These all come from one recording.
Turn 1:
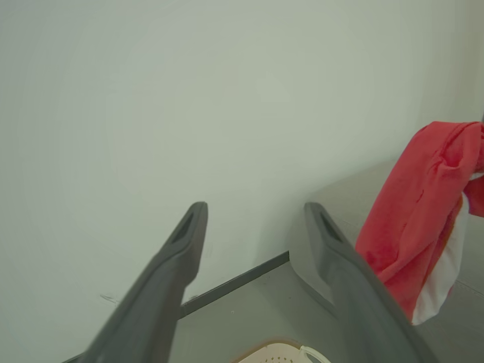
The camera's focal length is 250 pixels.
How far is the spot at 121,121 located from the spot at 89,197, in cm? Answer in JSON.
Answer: {"result_cm": 15.5}
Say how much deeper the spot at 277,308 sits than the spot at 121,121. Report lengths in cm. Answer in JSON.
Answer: {"result_cm": 23.1}
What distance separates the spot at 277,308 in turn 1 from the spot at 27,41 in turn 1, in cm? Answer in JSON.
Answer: {"result_cm": 76.9}
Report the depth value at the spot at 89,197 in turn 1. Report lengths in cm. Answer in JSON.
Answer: {"result_cm": 47.1}
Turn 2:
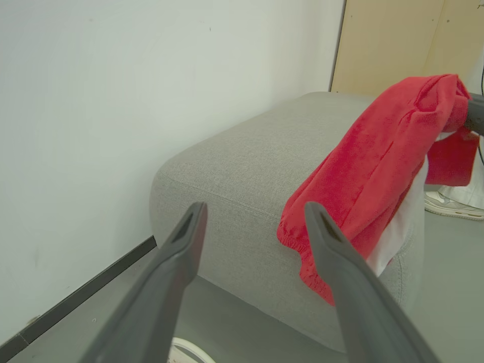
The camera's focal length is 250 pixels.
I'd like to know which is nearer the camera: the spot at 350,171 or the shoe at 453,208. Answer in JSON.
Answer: {"result": "spot at 350,171"}
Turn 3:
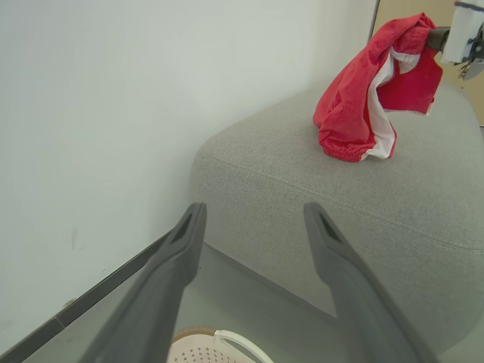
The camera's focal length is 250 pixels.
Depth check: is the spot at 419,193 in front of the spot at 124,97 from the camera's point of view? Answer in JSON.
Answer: {"result": true}
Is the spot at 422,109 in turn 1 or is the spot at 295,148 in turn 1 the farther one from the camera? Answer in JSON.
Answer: {"result": "spot at 422,109 in turn 1"}
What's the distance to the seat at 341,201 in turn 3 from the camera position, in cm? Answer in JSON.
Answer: {"result_cm": 34.1}
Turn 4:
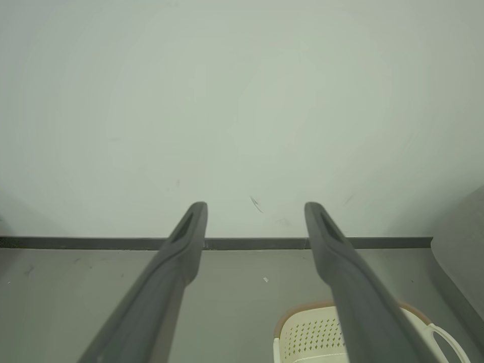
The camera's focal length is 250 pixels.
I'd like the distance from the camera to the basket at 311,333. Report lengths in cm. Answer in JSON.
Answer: {"result_cm": 45.0}
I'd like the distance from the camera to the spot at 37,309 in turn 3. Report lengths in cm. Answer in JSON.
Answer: {"result_cm": 46.5}
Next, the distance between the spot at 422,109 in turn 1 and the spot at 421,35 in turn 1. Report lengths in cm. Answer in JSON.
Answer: {"result_cm": 31.7}
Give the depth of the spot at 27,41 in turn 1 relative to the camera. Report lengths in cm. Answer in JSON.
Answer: {"result_cm": 35.4}
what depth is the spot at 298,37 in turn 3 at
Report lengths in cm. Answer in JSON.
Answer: {"result_cm": 84.4}
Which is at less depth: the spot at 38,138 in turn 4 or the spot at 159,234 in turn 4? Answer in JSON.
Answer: {"result": "spot at 38,138 in turn 4"}
